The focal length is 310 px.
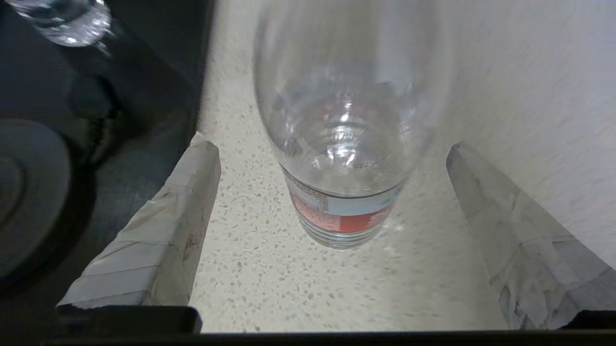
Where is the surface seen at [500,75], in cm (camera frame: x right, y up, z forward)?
(16.4, 8.5, 26.5)

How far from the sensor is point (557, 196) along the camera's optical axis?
0.22 m

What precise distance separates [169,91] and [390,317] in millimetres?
260

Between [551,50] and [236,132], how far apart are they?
0.940 ft

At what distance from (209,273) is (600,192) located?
0.29 metres

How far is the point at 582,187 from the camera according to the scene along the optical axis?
22.3 cm

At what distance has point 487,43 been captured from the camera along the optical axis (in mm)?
280

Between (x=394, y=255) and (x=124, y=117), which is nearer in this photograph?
(x=394, y=255)

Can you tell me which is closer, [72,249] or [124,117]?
[72,249]

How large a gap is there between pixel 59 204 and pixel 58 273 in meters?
0.05

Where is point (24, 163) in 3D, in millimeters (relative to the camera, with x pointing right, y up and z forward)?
(-225, 9, 242)

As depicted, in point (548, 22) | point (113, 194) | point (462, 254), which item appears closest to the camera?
point (462, 254)

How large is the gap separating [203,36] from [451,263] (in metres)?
0.29

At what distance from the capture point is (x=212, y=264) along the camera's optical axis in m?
0.22

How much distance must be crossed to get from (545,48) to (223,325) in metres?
0.35

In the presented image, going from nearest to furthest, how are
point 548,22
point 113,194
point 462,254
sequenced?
point 462,254 → point 113,194 → point 548,22

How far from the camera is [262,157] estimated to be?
0.827 ft

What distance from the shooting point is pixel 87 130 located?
0.26m

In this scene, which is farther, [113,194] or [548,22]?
[548,22]

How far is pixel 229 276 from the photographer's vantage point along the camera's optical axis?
8.57 inches

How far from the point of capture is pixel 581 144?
235 mm

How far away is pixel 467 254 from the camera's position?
0.693 feet

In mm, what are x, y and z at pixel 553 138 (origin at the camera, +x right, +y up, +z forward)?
(189, 28, 239)
